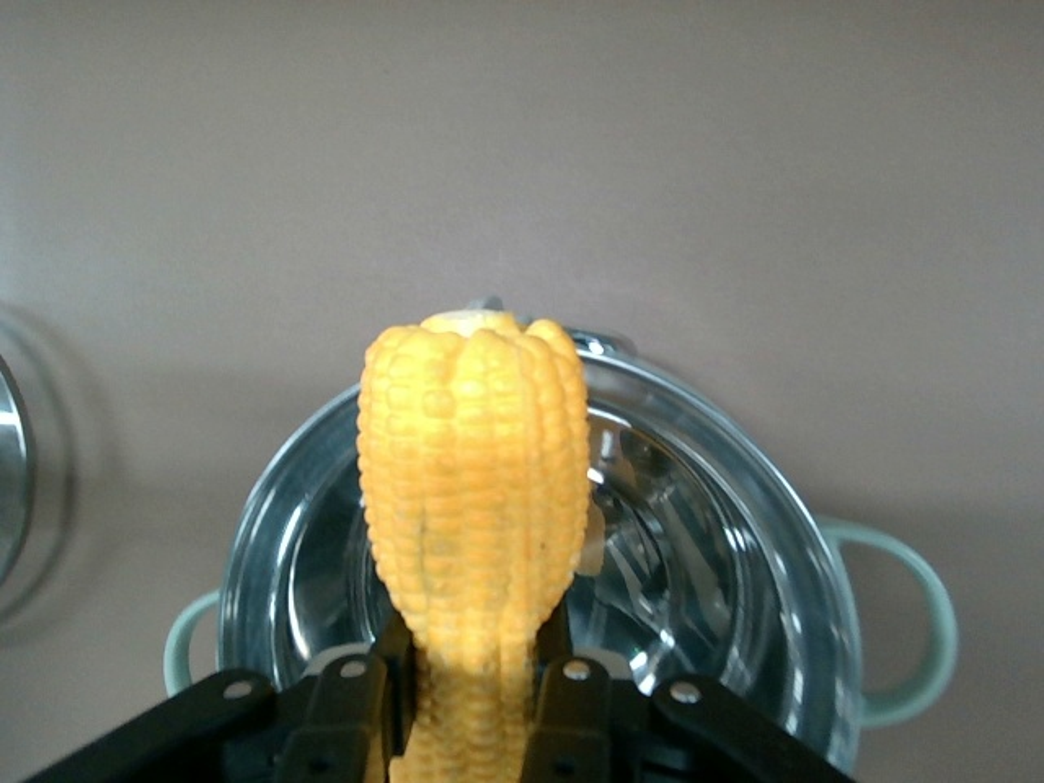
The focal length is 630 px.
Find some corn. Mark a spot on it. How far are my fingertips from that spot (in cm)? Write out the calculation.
Where the fingertips would meet: at (484, 623), depth ~ 16.4 cm
Corn: at (473, 398), depth ~ 12.1 cm
Ahead = object depth - fingertip depth = 12.1 - 16.4 = -4.3 cm
Right of the fingertips ~ 0.1 cm
Down from the fingertips ~ -5.9 cm
Distance = sqrt(ahead**2 + right**2 + down**2) = sqrt((-4.3)**2 + 0.1**2 + (-5.9)**2) = 7.3 cm
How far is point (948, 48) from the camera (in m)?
0.32
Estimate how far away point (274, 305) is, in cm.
39.2
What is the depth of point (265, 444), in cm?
39.4
